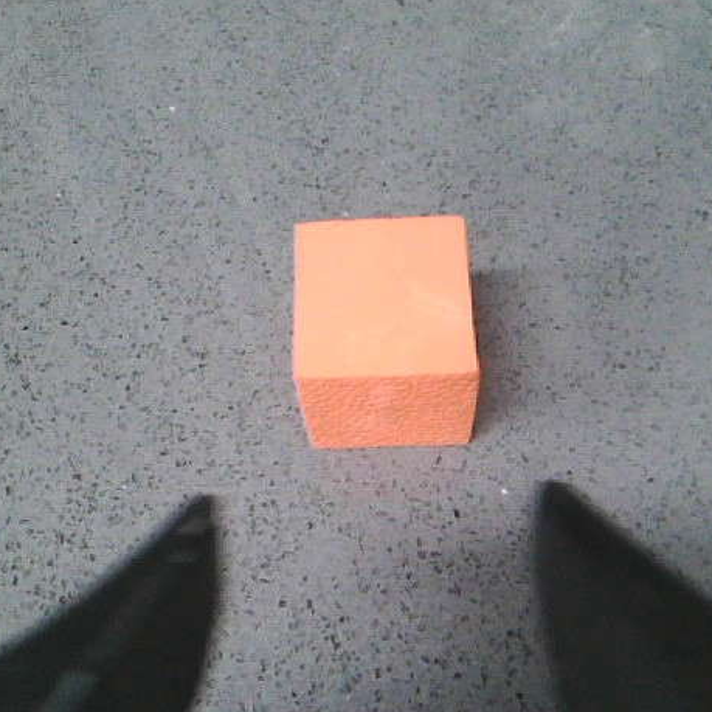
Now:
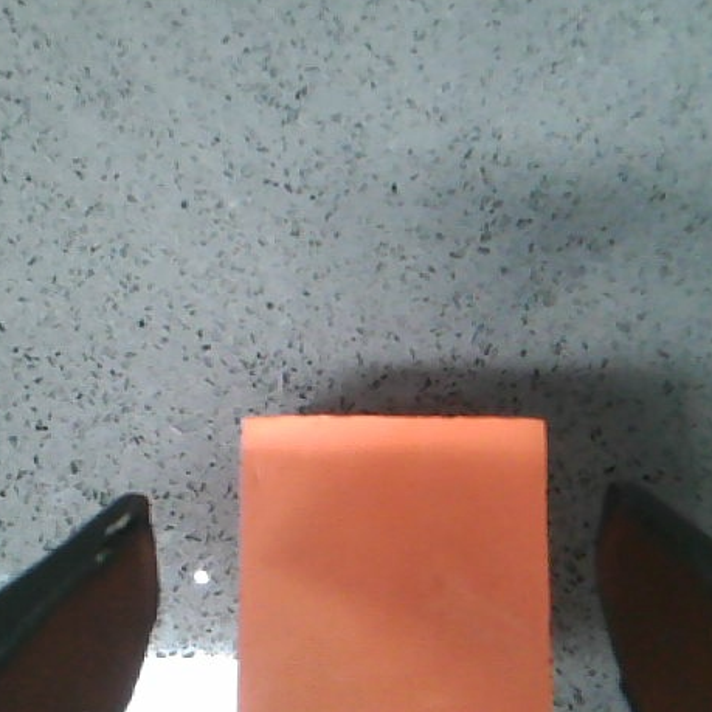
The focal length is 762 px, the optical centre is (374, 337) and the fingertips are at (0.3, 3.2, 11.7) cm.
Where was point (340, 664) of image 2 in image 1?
[352, 330]
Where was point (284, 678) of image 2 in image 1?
[320, 338]
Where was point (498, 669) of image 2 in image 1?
[443, 328]
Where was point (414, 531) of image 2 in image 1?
[392, 269]
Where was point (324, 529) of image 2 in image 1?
[341, 270]
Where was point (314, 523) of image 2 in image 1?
[335, 268]
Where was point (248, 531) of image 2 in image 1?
[299, 273]
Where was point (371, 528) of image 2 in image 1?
[368, 268]
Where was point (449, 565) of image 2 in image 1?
[412, 283]
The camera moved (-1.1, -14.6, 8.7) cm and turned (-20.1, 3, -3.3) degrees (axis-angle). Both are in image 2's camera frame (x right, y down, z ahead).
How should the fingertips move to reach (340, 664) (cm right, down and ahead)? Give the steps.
Match in image 1: (352, 330)
Lens distortion: small
With the camera's turn undone = (352, 330) rotated by (20.1, -3, 3.3) degrees = (317, 47)
Disparity in y = 47 - 664 = -617 px
Pixels from centre = 47 - 337 = -290 px
Depth = (focal length · move down - pixels from centre · move ahead) / disparity = (762 · (-14.6) - (-290) · 8.7) / (-617) = (-11125.2 - (-2523)) / (-617) = -8602.2 / (-617) = 13.9 cm
Right of the camera = (x - centre x) · depth / focal length = (340 - 374) · 13.9 / 762 = -0.6 cm
Down from the camera = (y - centre y) · depth / focal length = (664 - 337) · 13.9 / 762 = 6.0 cm
From the fingertips = (right, down, depth) - fingertips = (-0.6, 6.0, 13.9) - (0.3, 3.2, 11.7) = (-0.9, 2.8, 2.2) cm
Would closing now pinch that exact spot? no
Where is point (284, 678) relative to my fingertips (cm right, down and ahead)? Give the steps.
Match in image 1: (320, 338)
Lens distortion: small
With the camera's turn undone = (320, 338) rotated by (20.1, -3, 3.3) degrees = (283, 54)
Disparity in y = 54 - 678 = -624 px
Pixels from centre = 54 - 337 = -283 px
Depth = (focal length · move down - pixels from centre · move ahead) / disparity = (762 · (-14.6) - (-283) · 8.7) / (-624) = (-11125.2 - (-2462.1)) / (-624) = -8663.1 / (-624) = 13.9 cm
Right of the camera = (x - centre x) · depth / focal length = (284 - 374) · 13.9 / 762 = -1.6 cm
Down from the camera = (y - centre y) · depth / focal length = (678 - 337) · 13.9 / 762 = 6.2 cm
From the fingertips = (right, down, depth) - fingertips = (-1.6, 6.2, 13.9) - (0.3, 3.2, 11.7) = (-1.9, 3.0, 2.2) cm
Would closing now pinch that exact spot? no
